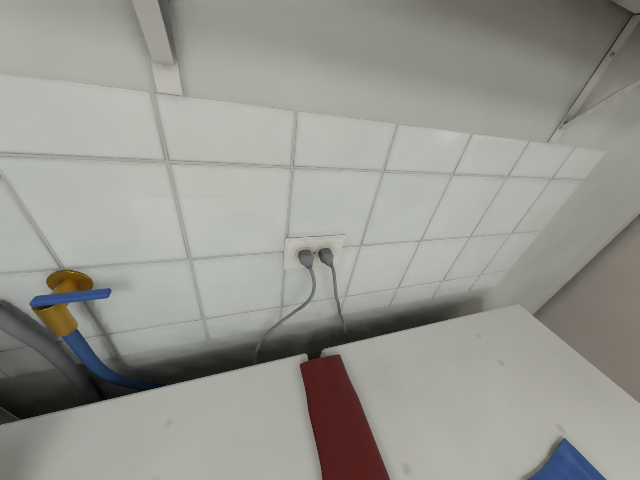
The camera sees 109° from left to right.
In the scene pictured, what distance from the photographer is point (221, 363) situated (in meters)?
0.556

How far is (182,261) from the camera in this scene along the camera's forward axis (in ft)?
1.184

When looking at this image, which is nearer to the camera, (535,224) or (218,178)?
(218,178)

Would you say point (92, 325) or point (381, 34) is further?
point (92, 325)

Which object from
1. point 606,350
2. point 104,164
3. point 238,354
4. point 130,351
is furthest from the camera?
point 606,350

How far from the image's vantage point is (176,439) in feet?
1.044

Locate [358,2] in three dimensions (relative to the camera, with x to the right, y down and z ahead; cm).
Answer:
(4.1, -25.5, 24.6)

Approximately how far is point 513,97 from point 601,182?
1.633 ft

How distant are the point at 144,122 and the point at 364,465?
51.2cm

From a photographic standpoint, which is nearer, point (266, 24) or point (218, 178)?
point (266, 24)

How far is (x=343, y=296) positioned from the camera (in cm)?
55.0

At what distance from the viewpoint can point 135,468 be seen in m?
0.291

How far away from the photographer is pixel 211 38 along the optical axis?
22.8 cm

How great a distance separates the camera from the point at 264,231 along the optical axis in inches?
14.76

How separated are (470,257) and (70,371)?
89.2 centimetres

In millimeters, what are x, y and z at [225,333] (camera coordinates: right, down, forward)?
(-204, 202, 494)

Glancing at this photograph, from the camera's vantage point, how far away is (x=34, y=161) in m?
0.239

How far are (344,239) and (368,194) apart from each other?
9.5cm

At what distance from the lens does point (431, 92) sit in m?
0.327

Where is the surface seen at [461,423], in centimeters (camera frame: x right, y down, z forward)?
(23.8, 30.9, 38.5)

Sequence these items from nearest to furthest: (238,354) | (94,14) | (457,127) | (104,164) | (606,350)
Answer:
(94,14)
(104,164)
(457,127)
(238,354)
(606,350)

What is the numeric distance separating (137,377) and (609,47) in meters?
1.065

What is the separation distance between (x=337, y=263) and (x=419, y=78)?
0.326m
